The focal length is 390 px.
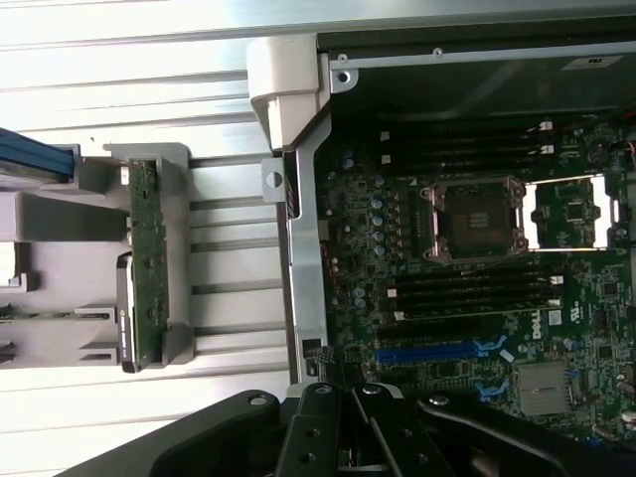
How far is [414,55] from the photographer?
0.662 ft

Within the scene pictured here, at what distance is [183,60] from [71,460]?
0.399m

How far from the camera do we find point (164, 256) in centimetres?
34.5

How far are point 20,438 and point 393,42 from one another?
18.52 inches

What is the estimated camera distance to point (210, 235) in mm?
370

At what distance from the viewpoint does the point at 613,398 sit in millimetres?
362

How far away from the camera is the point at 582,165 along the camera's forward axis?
0.355 meters

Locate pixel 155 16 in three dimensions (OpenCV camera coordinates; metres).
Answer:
(-0.152, -0.214, 0.365)

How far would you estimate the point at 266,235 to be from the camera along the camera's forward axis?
370 mm

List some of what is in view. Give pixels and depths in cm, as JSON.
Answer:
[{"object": "open processor socket", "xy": [472, 220], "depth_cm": 35.2}, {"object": "motherboard", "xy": [447, 299], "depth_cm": 35.0}, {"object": "gpu", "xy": [150, 262], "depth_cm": 30.8}]

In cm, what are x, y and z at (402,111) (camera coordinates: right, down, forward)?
(7.2, -10.9, 32.5)

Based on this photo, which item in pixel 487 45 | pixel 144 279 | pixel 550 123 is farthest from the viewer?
pixel 550 123

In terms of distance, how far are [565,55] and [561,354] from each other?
27.3 cm

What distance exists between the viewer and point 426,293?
1.146 ft

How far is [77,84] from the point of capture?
36.6 cm

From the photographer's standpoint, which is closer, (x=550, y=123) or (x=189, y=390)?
(x=550, y=123)

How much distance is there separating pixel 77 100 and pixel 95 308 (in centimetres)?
19.7

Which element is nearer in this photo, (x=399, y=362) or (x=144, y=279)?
(x=144, y=279)
